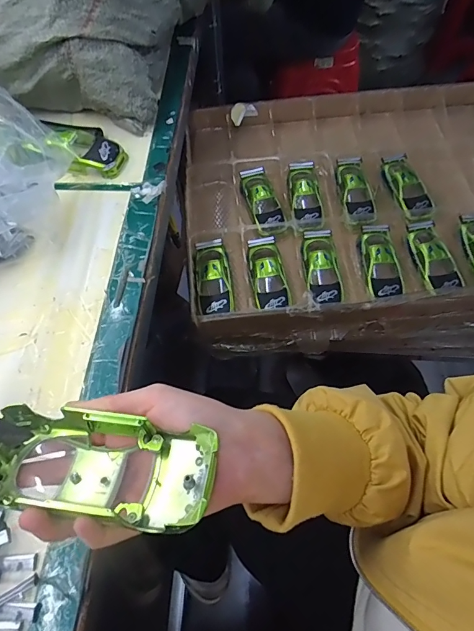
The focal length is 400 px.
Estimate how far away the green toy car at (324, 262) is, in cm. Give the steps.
Endpoints: (313, 230), (328, 304)
True size: about 11.3 cm
Size in the image = sqrt((328 - 313)^2 + (304 - 230)^2) = 76 px
Distance from the camera = focal length * true size / size in the image = 400 * 11.3 / 76 = 59.5 cm
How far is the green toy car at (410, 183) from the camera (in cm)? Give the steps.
Endpoints: (390, 157), (422, 217)
True size: about 11.4 cm
Size in the image = sqrt((422 - 390)^2 + (217 - 157)^2) = 68 px
Distance from the camera = focal length * true size / size in the image = 400 * 11.4 / 68 = 67.1 cm
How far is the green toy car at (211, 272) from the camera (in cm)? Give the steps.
Endpoints: (208, 241), (217, 314)
True size: about 10.9 cm
Size in the image = sqrt((217 - 208)^2 + (314 - 241)^2) = 74 px
Distance from the camera = focal length * true size / size in the image = 400 * 10.9 / 74 = 58.9 cm
